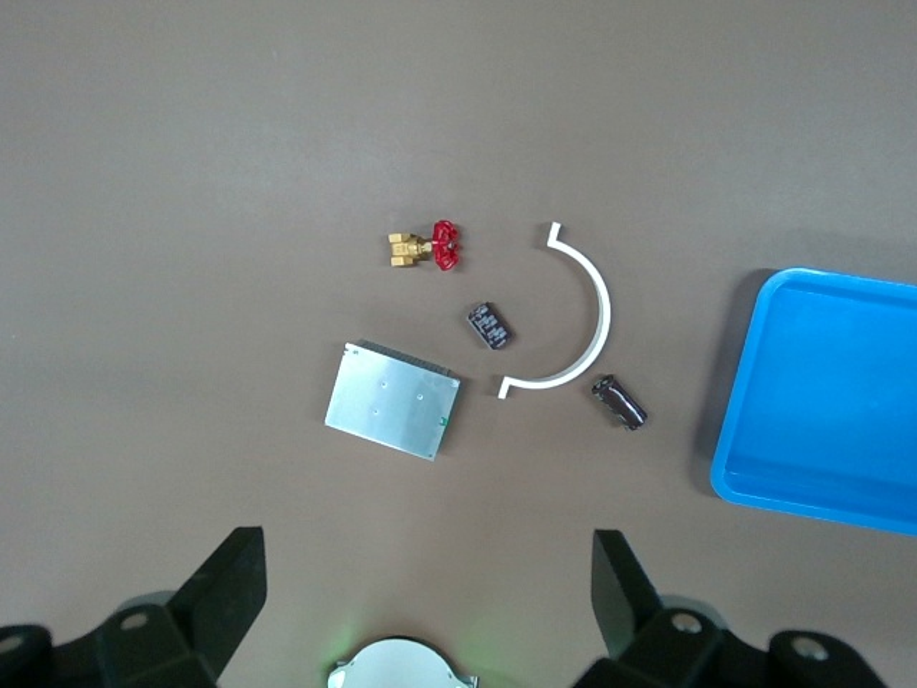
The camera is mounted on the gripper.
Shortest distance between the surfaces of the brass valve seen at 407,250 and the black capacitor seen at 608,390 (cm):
22.8cm
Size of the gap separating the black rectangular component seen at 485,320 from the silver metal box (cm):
5.0cm
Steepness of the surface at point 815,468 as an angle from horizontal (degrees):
1 deg
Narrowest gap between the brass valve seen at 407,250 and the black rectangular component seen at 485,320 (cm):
7.5cm
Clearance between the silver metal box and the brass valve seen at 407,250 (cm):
8.7cm
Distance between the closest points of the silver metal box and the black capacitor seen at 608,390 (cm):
14.5cm
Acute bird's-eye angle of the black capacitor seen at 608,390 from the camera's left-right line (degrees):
44 deg
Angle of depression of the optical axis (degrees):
79 deg
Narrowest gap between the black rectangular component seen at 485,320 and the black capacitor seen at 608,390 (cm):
10.7cm
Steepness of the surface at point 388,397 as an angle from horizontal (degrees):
0 deg
